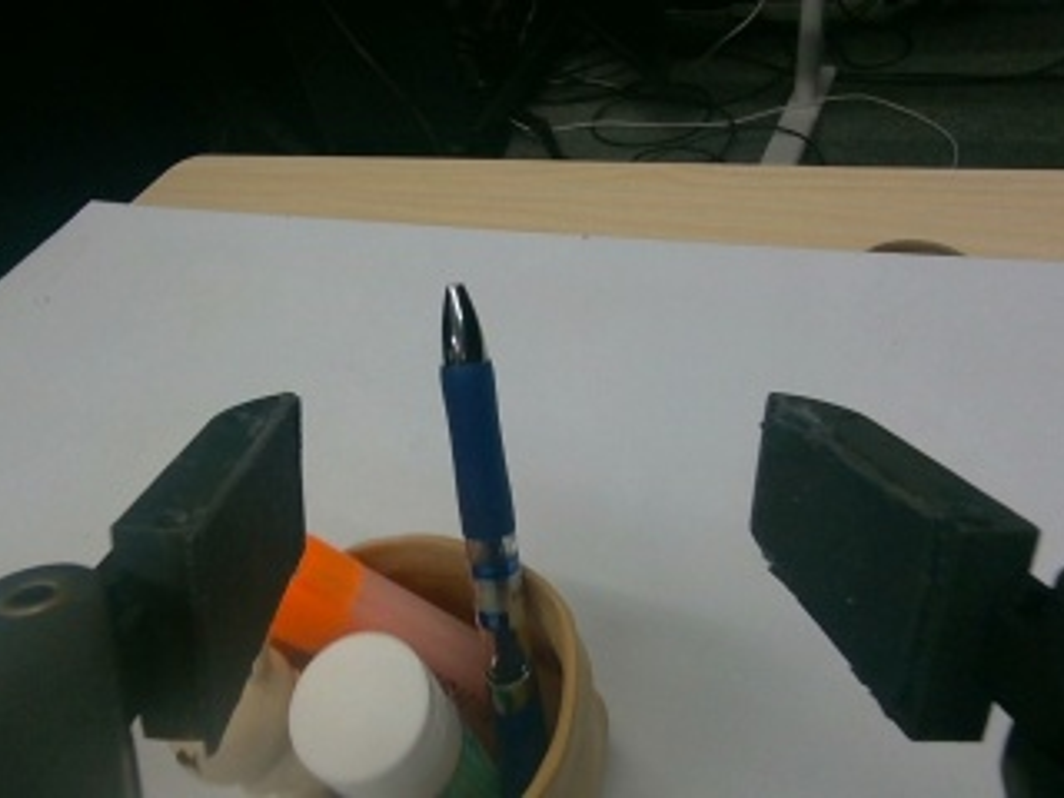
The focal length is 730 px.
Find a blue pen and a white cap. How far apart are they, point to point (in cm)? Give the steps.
Blue pen: pixel (510, 743), depth ≈ 16.2 cm
White cap: pixel (374, 723), depth ≈ 12.1 cm
Difference across the image ≈ 3.5 cm
Depth difference = 16.2 − 12.1 = 4.1 cm
Distance = √(difference across the image² + depth difference²) = √(3.5² + 4.1²) = 5.4 cm
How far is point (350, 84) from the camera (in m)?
1.467
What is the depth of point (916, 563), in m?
0.068
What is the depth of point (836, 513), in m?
0.081
